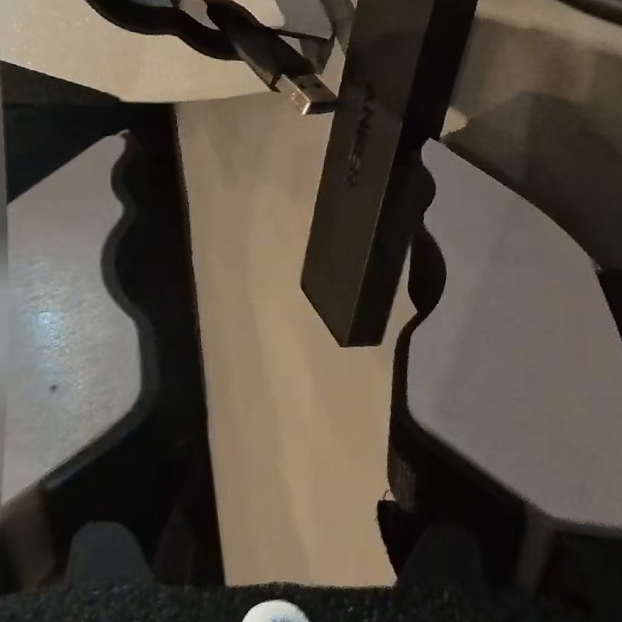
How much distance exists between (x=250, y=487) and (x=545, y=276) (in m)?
0.212

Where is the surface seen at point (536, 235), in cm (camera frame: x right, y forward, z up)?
(3.3, 9.9, 1.2)

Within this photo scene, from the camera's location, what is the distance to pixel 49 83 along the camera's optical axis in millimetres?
165

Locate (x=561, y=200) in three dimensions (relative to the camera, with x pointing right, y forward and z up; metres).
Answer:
(0.044, 0.115, 0.021)

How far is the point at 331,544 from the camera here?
8.53 inches

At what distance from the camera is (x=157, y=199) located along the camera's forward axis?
344 mm

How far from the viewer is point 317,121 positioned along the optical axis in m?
0.195

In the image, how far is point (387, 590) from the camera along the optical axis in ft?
0.188

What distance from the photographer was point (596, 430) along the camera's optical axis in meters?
0.074

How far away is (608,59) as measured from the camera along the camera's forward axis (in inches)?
4.00

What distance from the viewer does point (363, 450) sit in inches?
7.52

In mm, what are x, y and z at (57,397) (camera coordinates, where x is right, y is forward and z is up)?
(-28, 73, -9)

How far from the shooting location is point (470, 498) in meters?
0.072

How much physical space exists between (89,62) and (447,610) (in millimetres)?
155
